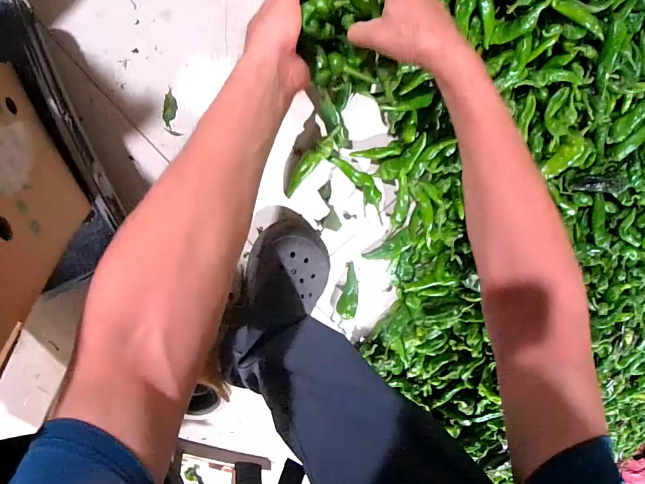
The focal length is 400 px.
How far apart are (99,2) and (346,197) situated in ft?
1.35

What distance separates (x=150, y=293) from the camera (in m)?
0.22

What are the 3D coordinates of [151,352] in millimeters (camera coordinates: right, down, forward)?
(-99, 67, 213)

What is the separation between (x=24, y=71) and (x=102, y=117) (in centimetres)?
13.1

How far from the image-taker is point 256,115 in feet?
0.97

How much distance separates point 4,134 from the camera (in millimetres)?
229

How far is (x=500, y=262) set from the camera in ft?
0.93

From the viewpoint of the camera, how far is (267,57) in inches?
12.08

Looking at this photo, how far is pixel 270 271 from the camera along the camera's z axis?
509 millimetres

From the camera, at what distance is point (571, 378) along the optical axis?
0.22 m

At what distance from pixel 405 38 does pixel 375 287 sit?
0.40m

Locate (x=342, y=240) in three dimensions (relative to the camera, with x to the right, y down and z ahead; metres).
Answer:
(0.029, -0.002, 0.567)

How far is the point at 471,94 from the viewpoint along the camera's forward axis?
0.28m

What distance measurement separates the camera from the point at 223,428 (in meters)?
0.67

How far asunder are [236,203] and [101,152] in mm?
280

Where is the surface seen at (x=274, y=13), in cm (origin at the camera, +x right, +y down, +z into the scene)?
(-4.0, -20.6, 31.3)
